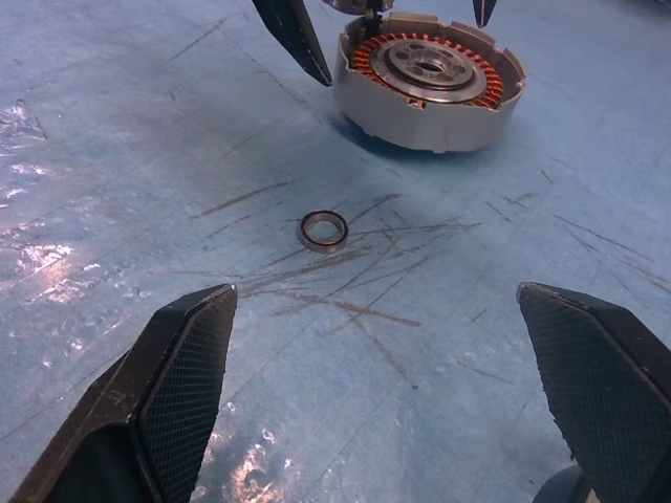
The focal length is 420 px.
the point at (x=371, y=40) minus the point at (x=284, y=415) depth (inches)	3.7
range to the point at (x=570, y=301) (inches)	3.3
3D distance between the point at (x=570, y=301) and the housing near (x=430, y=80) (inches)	6.0
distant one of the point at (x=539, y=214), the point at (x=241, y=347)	point at (x=539, y=214)
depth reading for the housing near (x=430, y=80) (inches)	8.0
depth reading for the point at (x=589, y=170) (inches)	8.9
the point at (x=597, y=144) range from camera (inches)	9.5
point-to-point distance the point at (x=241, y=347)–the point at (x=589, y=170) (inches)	8.1
